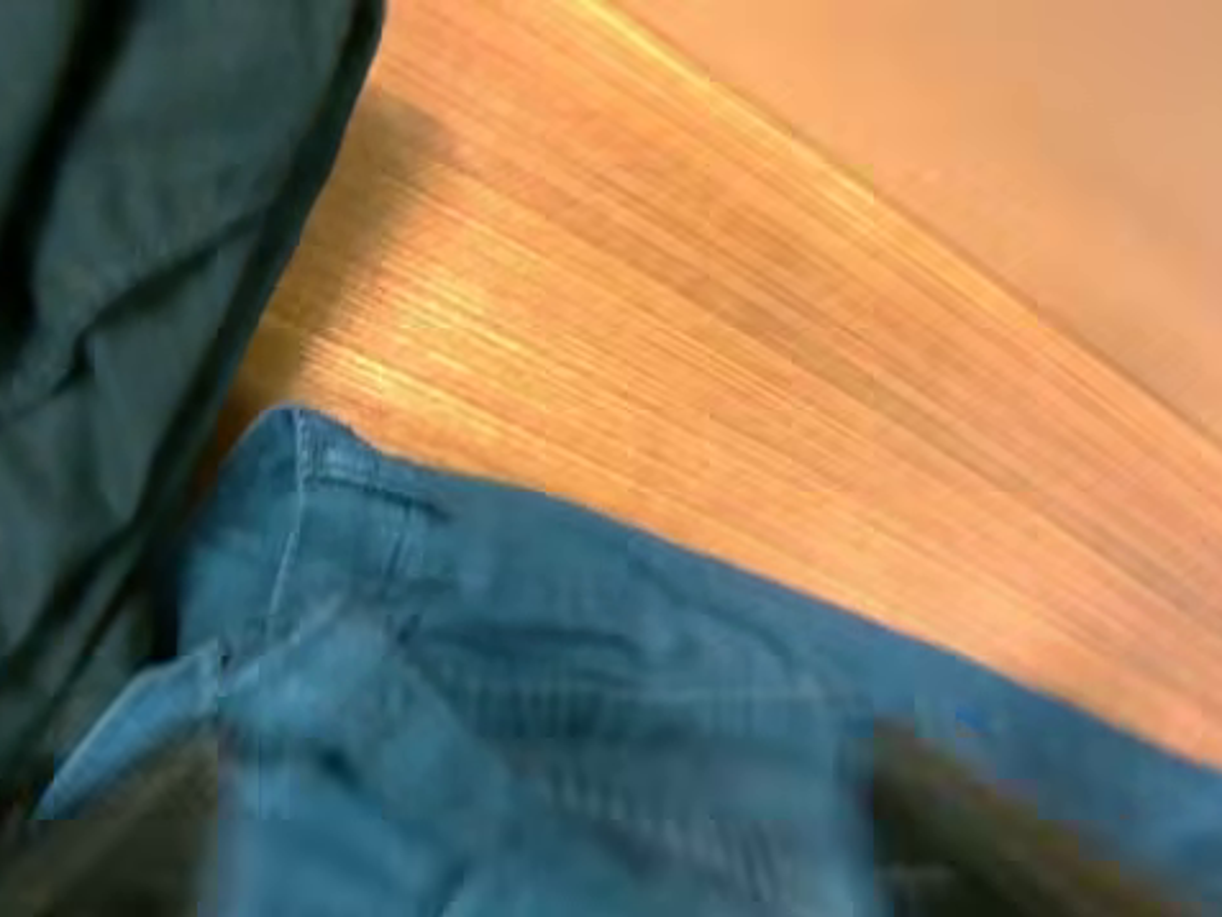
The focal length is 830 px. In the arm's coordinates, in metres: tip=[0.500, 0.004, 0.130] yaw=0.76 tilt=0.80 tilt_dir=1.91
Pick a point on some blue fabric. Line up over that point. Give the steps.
Blue fabric: pixel (541, 718)
Where the gripper would land: (338, 713)
Error right in the picture ≈ 0.059 m
Error up in the picture ≈ -0.001 m
Picture right, in the arm's axes = (cos(yaw), sin(yaw)) = (cos(0.76), sin(0.76)) = (0.725, 0.689)
Picture up, in the arm's axes = (-sin(yaw), cos(yaw)) = (-0.689, 0.725)
Move = error right × picture right + error up × picture up = 0.059 × (0.725, 0.689) + (-0.001) × (-0.689, 0.725) = (0.043, 0.040) m
Target = tip + move = (0.500, 0.004) + (0.043, 0.040) = (0.543, 0.044) m
Length of the move = √(0.043² + 0.040²) = 0.059 m
Lined up to begin with (within 0.02 m)? 0.059 ≥ 0.02, so no
